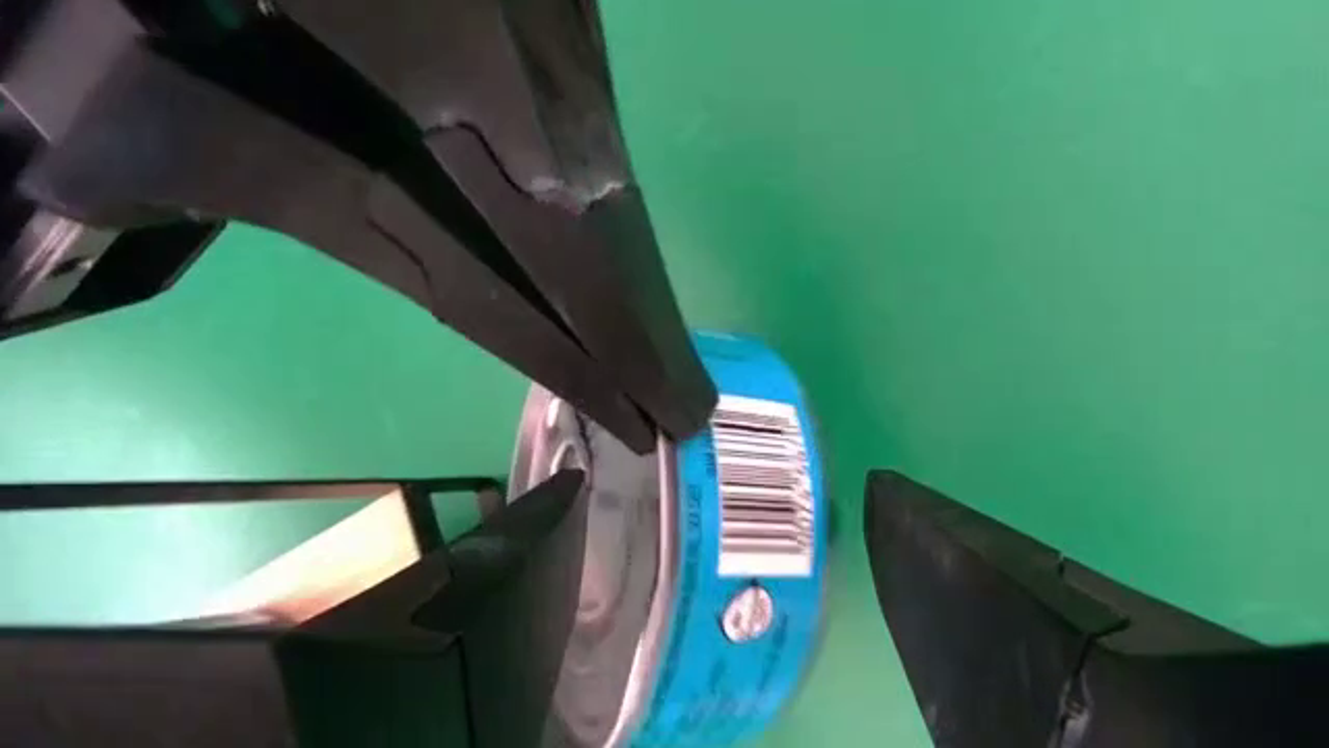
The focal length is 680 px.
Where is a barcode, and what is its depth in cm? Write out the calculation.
Location: (754, 424)
Edge pixels: (758, 399), (768, 574)
Span in the image = sqrt((768 - 758)**2 + (574 - 399)**2) = 175 px
Actual span ~ 2.9 cm
Depth = focal length * actual span / span in the image = 680 * 2.9 / 175 = 11.3 cm
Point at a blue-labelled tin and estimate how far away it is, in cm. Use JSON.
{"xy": [702, 570], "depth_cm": 10.4}
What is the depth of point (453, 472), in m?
0.255
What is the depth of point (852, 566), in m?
0.194
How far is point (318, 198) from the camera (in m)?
0.080
